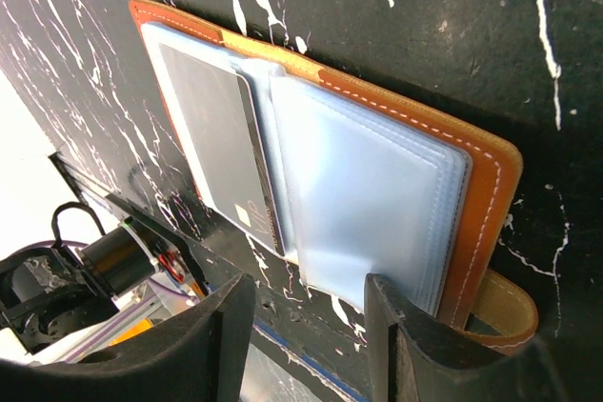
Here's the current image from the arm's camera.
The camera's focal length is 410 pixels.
Based on this wrist cam shot, is the grey credit card @ <211, 90> left of where the TCP is now? Answer yes or no.
yes
how far ahead along the gripper direction is the grey credit card @ <211, 90>
Use centimetres.
~5.0 cm
